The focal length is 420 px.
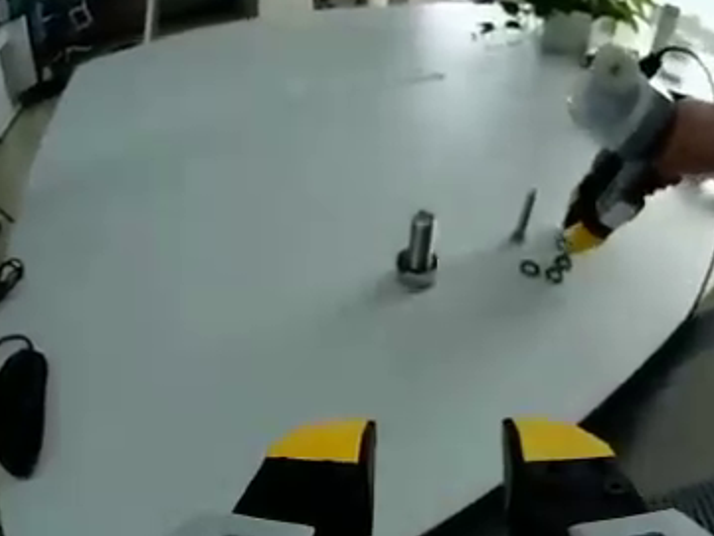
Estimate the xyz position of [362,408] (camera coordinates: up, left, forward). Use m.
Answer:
(-0.097, -0.002, 0.280)

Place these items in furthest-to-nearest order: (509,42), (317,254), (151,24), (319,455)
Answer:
(151,24)
(509,42)
(317,254)
(319,455)

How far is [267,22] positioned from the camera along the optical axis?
3.209 ft

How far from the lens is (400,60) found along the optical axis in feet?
2.44

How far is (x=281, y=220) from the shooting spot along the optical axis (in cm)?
41.5

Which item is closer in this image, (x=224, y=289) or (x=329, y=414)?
(x=329, y=414)

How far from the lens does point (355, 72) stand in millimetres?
697

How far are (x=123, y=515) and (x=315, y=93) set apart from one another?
23.96 inches

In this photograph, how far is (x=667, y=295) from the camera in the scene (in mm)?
335

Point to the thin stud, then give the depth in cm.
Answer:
(525, 214), 36.8 cm

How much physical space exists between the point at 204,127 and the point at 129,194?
16.3cm

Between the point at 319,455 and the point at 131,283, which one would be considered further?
the point at 131,283

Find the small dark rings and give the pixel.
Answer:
(552, 273)

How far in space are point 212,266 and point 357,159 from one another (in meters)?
0.22

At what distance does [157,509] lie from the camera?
22.5cm

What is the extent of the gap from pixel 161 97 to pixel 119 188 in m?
0.27

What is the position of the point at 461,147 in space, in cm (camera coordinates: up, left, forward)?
(15.6, -13.3, 51.4)

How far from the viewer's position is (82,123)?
597 millimetres

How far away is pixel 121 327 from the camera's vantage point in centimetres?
32.4
